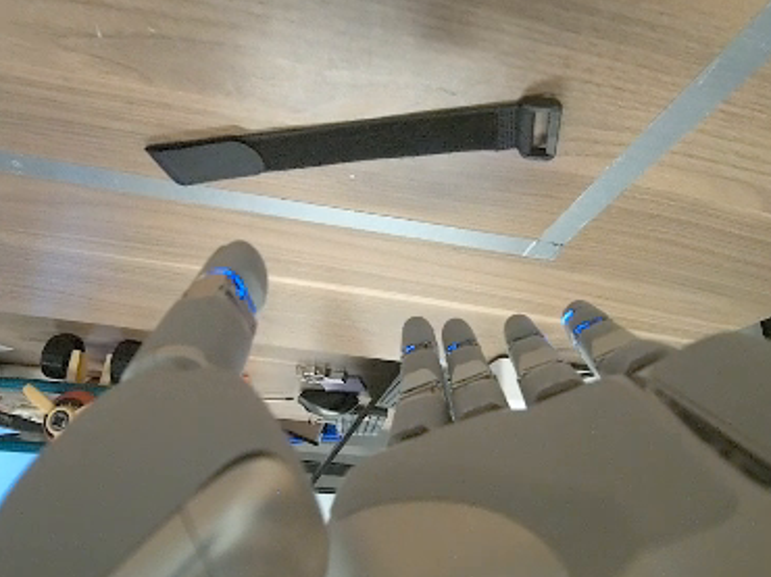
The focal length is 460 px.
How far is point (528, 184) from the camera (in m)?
0.241
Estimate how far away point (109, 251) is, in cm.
33.9
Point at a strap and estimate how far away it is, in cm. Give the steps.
Pixel: (517, 126)
Edge pixels: (151, 155), (558, 126)
Span in pixels = √((558 - 151)² + (155 - 126)²) = 408 px
Physical span ≈ 19.4 cm
Distance = focal length × physical span / span in pixels = 460 × 19.4 / 408 = 21.9 cm
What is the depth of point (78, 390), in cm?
62.4
